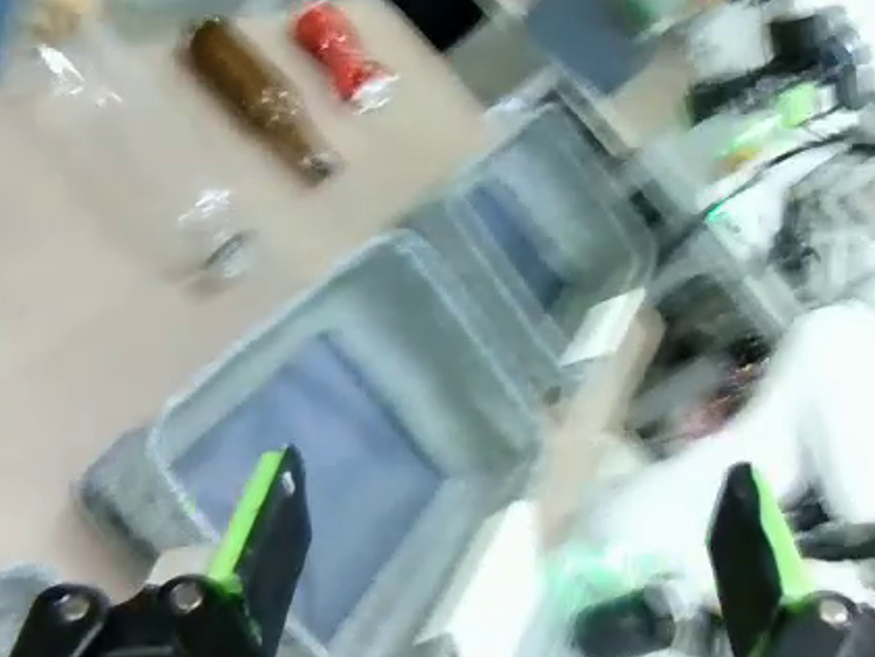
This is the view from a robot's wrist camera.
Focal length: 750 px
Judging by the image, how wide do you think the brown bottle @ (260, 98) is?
5.8 cm
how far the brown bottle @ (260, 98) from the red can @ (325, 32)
19.0 cm
